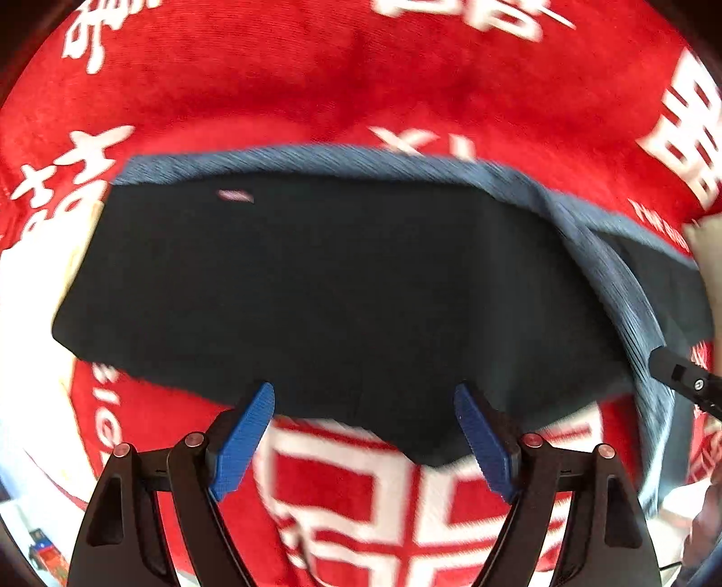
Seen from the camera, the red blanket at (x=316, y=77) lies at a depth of 18.1 centimeters.
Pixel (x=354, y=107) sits 21.6 centimeters from the camera.
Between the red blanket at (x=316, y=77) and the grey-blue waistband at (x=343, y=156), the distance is 10.1 centimeters.
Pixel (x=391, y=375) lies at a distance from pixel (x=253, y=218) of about 13.3 centimeters.
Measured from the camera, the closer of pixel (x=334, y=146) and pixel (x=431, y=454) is pixel (x=431, y=454).
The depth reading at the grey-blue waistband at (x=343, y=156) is 17.5 centimeters.
